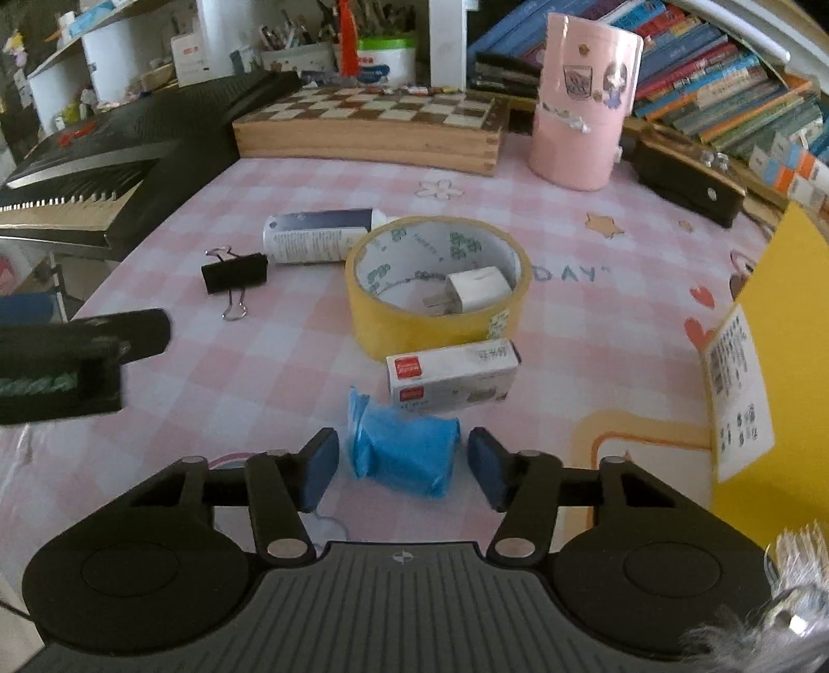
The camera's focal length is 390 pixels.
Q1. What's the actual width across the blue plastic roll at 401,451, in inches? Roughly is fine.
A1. 2 in

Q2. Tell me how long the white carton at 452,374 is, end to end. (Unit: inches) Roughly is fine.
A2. 2 in

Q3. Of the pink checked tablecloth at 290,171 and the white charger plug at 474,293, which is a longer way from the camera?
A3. The pink checked tablecloth

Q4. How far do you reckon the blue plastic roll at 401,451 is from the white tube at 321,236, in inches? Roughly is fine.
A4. 6 in

